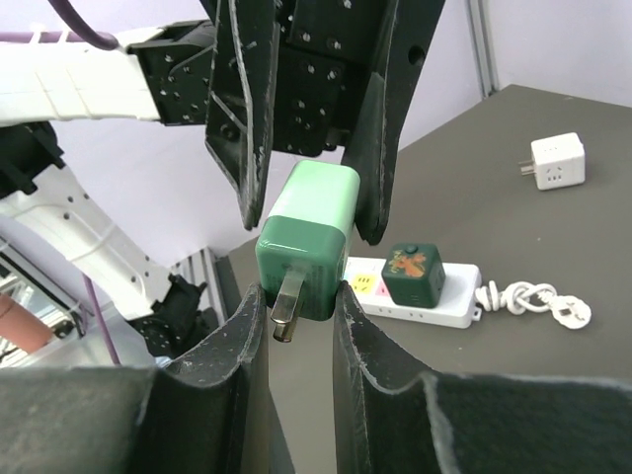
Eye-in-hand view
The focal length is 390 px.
**whats closer to the camera the spot at pixel (45, 160) or the spot at pixel (432, 141)
a) the spot at pixel (432, 141)
b) the spot at pixel (45, 160)**
b

**whats closer to the camera the spot at pixel (566, 39) or the spot at pixel (148, 40)
a) the spot at pixel (566, 39)
b) the spot at pixel (148, 40)**
b

**whats closer to the camera the spot at pixel (37, 192) or the spot at pixel (474, 289)
a) the spot at pixel (474, 289)
b) the spot at pixel (37, 192)**
b

**What's the length of the vector from the spot at pixel (432, 141) to the spot at pixel (45, 160)?
a) 661 millimeters
b) 411 millimeters
c) 255 millimeters
d) 158 millimeters**
a

**In this picture, how far from the camera is the spot at pixel (77, 228)?
a) 414 millimeters
b) 186 millimeters
c) 278 millimeters
d) 617 millimeters**
a

